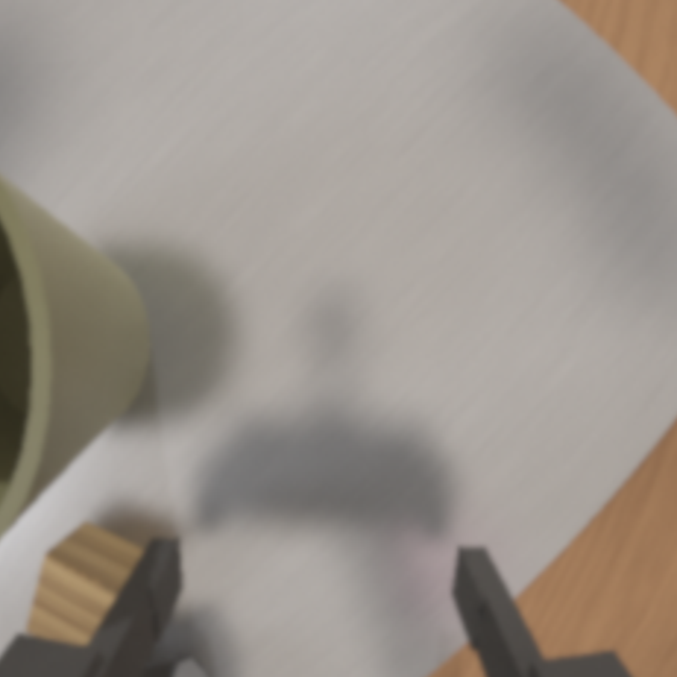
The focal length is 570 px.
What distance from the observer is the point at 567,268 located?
0.146 m

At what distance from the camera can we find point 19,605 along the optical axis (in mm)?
147

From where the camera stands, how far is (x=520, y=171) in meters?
0.146

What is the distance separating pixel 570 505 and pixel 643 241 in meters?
0.079

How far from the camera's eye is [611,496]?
5.83 inches

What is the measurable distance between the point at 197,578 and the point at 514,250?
12.7 centimetres

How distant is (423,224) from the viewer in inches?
5.74

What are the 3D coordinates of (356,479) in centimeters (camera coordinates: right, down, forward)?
(0.5, 3.7, 14.7)

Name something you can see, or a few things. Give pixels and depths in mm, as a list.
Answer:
- block (80,584): 120 mm

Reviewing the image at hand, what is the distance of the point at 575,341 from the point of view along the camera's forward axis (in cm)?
14.7

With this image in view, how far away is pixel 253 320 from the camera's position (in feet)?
0.479

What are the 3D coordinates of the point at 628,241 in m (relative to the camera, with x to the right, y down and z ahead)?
(0.083, -0.028, 0.146)

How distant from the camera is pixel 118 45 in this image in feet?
0.471
